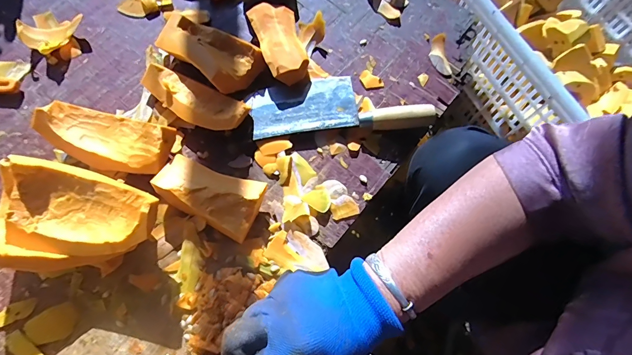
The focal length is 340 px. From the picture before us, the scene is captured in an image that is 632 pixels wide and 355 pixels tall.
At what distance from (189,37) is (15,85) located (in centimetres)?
24.6

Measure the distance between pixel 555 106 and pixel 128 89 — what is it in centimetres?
69.1

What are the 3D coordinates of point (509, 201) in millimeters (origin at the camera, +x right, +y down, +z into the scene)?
(158, 20, 275)

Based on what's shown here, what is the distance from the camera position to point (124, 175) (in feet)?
1.360

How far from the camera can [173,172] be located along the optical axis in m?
0.394

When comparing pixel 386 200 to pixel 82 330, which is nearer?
pixel 82 330

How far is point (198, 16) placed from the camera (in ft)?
1.681

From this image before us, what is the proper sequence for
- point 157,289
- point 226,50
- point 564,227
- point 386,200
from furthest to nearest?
point 386,200, point 226,50, point 157,289, point 564,227

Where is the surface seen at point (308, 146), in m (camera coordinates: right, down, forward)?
(-0.010, -0.042, 0.456)

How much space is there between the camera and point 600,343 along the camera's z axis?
218 mm

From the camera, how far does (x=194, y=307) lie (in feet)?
1.246

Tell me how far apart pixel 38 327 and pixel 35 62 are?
0.362m

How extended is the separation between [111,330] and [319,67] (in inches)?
16.57

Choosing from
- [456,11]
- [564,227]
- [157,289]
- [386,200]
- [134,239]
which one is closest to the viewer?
[564,227]

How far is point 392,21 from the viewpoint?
1.723 feet

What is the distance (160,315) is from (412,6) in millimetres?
558

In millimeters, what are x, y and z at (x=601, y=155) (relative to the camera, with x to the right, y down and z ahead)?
(204, -15, 241)

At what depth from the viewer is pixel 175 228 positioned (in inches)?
16.05

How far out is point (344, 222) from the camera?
16.64 inches

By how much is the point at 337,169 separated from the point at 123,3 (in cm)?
42.2

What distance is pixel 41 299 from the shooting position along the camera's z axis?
1.237 feet

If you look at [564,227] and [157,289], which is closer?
[564,227]

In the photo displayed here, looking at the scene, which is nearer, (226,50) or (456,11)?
(226,50)
